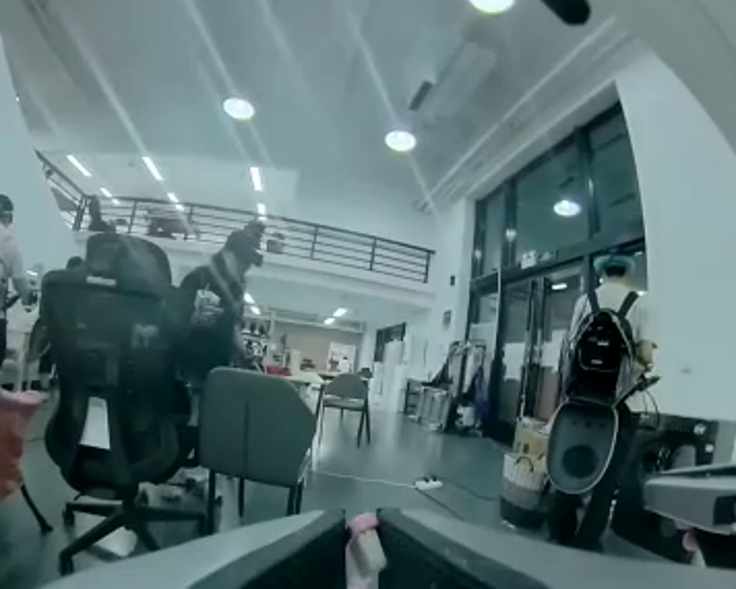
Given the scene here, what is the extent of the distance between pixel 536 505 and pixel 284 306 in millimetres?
6280

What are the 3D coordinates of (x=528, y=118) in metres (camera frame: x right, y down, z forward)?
(2.349, -2.692, 4.265)

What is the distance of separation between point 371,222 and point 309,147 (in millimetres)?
1940

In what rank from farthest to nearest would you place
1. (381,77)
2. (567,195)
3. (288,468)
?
(381,77) → (567,195) → (288,468)

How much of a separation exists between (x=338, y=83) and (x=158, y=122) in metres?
3.399

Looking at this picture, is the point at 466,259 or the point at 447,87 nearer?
the point at 447,87

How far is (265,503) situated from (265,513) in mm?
122

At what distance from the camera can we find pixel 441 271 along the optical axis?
252.41 inches

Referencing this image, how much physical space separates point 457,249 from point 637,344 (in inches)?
194.54

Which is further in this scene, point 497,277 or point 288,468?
point 497,277

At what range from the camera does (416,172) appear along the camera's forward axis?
252.64 inches

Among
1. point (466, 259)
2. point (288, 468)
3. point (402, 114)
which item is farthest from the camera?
point (466, 259)

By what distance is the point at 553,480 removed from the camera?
3.824 ft

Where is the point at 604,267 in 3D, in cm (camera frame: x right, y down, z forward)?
(129.4, -19.7, 152.2)

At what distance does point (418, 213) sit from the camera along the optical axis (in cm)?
704.2

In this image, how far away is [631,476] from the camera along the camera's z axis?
4.769 ft

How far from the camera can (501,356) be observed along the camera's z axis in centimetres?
450.6

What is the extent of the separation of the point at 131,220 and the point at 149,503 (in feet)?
19.905

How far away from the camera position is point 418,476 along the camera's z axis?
2.292 m

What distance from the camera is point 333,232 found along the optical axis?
6.435 metres

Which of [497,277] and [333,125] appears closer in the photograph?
[497,277]

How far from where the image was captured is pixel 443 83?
169.60 inches

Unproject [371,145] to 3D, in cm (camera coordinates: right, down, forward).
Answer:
(7.2, -287.5, 593.6)
